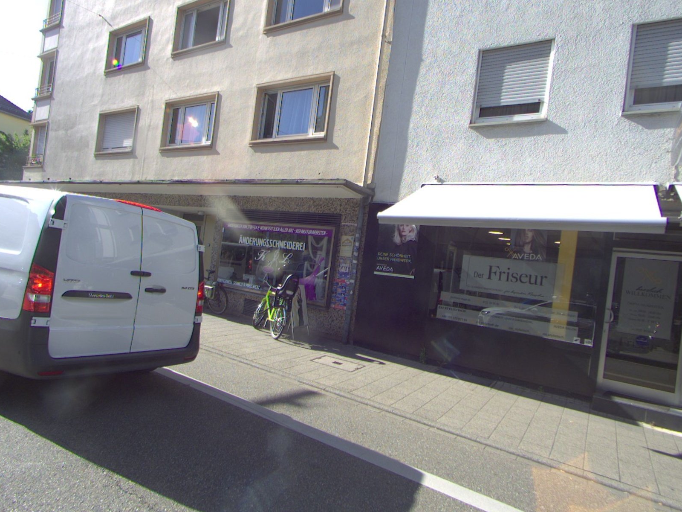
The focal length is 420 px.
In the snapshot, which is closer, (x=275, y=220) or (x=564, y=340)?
(x=564, y=340)

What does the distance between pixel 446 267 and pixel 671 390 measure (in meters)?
4.76

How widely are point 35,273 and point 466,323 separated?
634 cm

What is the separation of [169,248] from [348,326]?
4885mm

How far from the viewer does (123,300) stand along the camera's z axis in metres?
3.75

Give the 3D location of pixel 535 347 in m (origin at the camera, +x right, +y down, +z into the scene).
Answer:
(3.09, 1.41, 6.80)

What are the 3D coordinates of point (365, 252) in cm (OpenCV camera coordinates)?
(50, -6, 850)

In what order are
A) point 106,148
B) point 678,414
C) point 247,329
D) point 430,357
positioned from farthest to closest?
point 106,148
point 247,329
point 430,357
point 678,414

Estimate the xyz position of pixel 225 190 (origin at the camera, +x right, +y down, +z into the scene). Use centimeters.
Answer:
(-276, -151, 999)

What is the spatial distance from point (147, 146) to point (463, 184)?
9856mm

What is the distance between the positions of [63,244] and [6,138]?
46.0 metres

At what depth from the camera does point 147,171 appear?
12.6 metres

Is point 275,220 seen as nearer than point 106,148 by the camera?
Yes

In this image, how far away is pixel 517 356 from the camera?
6.92 m

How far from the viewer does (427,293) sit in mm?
7718

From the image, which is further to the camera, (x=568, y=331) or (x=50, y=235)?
(x=568, y=331)

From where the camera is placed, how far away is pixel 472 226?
5.64m

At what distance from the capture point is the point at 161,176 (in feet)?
40.2

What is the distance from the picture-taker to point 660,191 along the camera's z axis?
6100mm

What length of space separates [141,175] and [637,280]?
12.7 m

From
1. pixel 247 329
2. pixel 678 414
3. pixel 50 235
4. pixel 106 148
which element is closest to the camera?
pixel 50 235

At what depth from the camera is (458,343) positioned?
7372 millimetres

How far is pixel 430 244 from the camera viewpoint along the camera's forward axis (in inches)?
306
